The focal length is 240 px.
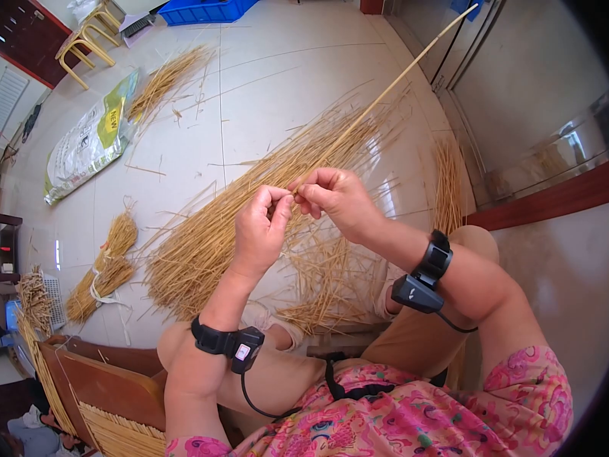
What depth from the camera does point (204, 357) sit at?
259mm

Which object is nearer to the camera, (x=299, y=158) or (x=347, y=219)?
(x=347, y=219)

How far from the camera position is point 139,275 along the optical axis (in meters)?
0.754

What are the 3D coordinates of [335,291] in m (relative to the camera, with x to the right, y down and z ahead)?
(0.096, 0.193, 0.695)

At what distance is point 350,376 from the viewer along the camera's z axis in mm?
353

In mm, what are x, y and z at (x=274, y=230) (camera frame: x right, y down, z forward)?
(-38, 3, 290)

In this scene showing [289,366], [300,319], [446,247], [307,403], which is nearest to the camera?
[446,247]

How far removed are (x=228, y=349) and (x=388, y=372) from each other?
0.957ft

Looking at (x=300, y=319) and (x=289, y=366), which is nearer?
(x=289, y=366)

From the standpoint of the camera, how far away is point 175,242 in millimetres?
736

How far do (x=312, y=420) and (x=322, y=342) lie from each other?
0.449m

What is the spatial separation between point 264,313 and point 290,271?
156mm

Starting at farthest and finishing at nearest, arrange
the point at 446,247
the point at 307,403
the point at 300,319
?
1. the point at 300,319
2. the point at 307,403
3. the point at 446,247

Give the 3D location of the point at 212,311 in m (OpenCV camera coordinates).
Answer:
(-0.118, 0.109, 0.274)

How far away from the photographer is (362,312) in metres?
0.705

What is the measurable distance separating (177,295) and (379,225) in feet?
2.339

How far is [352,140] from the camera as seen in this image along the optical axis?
72.9cm

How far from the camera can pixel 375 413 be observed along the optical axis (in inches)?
8.71

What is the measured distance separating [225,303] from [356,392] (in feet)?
0.859

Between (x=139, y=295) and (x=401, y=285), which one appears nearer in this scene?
(x=401, y=285)

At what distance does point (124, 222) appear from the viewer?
28.29 inches

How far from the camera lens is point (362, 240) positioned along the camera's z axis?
28.6 centimetres

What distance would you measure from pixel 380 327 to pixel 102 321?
120.1 centimetres
